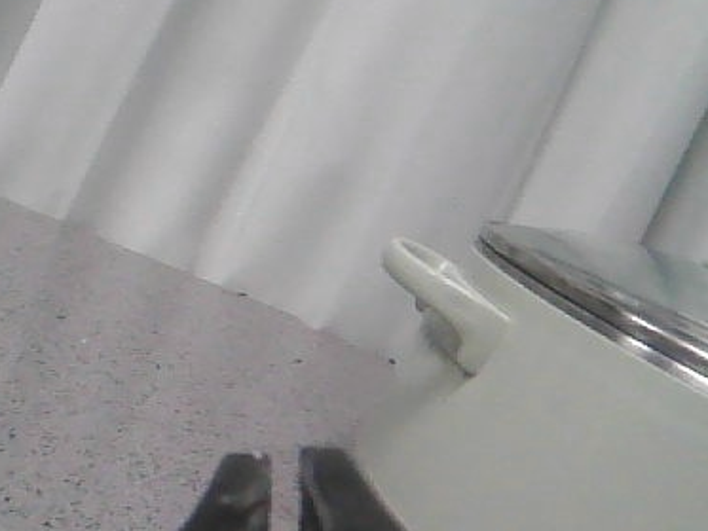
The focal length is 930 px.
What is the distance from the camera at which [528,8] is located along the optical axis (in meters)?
0.64

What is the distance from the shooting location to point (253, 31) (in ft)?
2.16

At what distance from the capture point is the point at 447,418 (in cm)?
34.6

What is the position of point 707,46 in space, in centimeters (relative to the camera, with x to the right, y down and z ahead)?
(24.5, -15.3, 68.6)

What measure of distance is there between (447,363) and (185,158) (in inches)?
14.20

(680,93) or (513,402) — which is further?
(680,93)

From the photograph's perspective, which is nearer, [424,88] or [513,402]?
[513,402]

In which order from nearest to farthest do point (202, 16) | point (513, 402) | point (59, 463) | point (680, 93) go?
point (513, 402)
point (59, 463)
point (202, 16)
point (680, 93)

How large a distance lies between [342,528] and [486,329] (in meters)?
0.25

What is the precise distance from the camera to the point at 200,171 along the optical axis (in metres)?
0.66

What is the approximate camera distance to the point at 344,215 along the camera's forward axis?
68.7cm

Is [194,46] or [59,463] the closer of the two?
[59,463]

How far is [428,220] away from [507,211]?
0.07m

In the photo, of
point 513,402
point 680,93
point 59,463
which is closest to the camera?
point 513,402

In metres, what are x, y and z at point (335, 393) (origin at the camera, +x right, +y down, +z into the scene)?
(-0.012, 0.081, 0.587)

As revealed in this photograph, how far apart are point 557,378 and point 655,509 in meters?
0.05

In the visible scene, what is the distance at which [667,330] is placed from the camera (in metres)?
0.30

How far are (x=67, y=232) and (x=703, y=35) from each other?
1.520 feet

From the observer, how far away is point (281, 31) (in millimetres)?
663

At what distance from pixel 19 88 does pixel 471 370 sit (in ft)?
1.38

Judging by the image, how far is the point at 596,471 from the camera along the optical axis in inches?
11.86

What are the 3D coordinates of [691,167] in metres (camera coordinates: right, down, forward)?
(0.262, -0.075, 0.758)

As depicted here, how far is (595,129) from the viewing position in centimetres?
70.7
